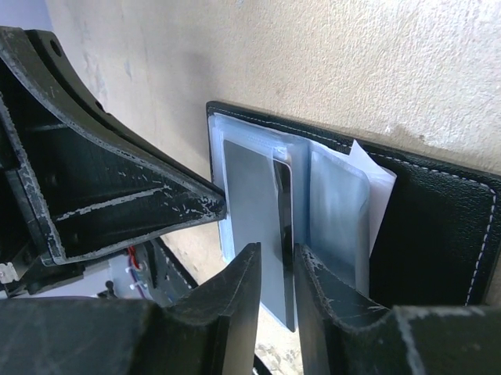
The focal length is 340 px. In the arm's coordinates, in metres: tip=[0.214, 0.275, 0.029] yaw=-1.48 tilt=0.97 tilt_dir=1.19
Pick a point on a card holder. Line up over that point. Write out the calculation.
Card holder: at (443, 228)
Where the gripper would land: (285, 248)
Error right in the picture ≈ 0.059 m
Error up in the picture ≈ 0.033 m
Picture right, in the arm's axes = (cos(yaw), sin(yaw)) = (cos(-1.48), sin(-1.48)) = (0.091, -0.996)
Picture up, in the arm's axes = (-sin(yaw), cos(yaw)) = (0.996, 0.091)
Move = error right * picture right + error up * picture up = 0.059 * (0.091, -0.996) + 0.033 * (0.996, 0.091) = (0.038, -0.056) m
Goal = tip + move = (0.214, 0.275) + (0.038, -0.056) = (0.252, 0.219) m
Length of the move = sqrt(0.038^2 + (-0.056)^2) = 0.068 m
Already lined up (within 0.02 m)? 0.068 >= 0.02, so no
